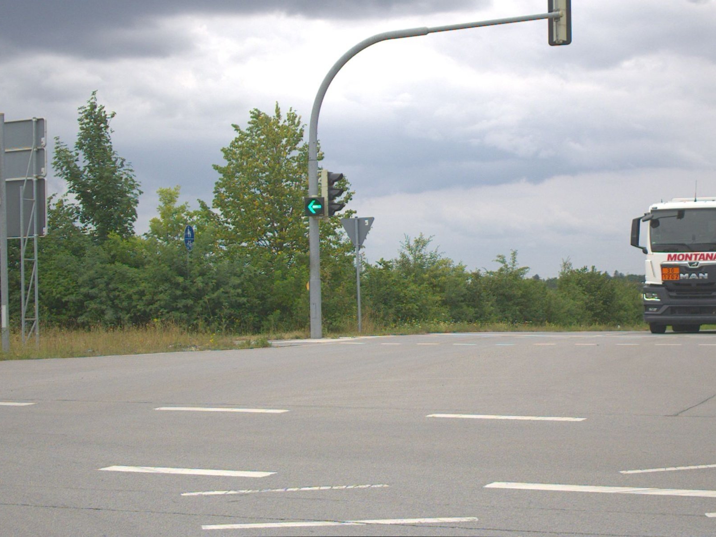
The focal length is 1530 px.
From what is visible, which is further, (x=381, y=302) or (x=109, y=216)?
(x=381, y=302)

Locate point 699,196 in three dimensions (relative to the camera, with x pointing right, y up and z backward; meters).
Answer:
(8.12, 1.71, -36.45)

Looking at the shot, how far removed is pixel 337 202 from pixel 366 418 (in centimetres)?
1642

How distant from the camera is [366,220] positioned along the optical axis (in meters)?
34.3

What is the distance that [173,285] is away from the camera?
110ft

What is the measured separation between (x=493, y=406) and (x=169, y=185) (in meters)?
20.8

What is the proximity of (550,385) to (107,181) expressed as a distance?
20635 millimetres

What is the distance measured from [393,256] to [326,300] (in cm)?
1015

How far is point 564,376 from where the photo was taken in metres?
18.5

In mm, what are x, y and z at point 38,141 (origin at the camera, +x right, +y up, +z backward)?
(-5476, 2163, -26264)

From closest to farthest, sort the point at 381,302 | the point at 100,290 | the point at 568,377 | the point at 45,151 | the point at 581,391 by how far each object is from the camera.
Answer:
the point at 581,391, the point at 568,377, the point at 45,151, the point at 100,290, the point at 381,302

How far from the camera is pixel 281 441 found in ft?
40.5

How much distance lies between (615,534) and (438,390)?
28.2 ft

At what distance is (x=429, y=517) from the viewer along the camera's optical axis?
8.77 meters

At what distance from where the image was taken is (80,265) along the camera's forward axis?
34.2 m

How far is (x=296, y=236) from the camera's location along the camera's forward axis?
37213mm

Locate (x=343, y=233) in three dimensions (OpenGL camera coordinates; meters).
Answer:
(-0.35, 0.82, -36.76)

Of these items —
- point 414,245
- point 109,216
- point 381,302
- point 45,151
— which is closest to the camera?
point 45,151

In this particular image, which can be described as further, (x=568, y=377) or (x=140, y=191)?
(x=140, y=191)

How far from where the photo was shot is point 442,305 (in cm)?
4049

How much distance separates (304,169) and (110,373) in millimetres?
17112

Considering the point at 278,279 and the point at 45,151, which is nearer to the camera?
the point at 45,151

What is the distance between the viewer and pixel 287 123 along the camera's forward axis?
37.1 meters
